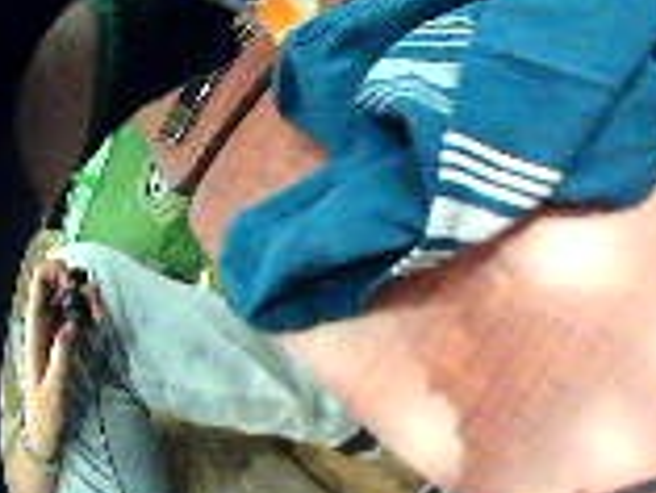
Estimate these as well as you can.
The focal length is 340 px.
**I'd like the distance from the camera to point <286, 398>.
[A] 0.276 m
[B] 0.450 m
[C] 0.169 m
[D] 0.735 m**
[B] 0.450 m

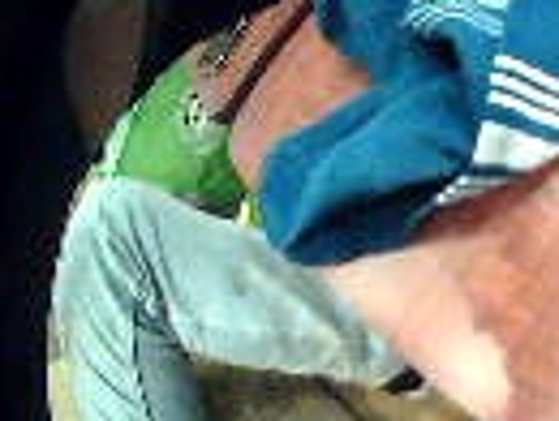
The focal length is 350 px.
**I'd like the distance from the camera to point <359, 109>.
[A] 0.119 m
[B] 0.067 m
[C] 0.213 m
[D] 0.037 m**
[C] 0.213 m

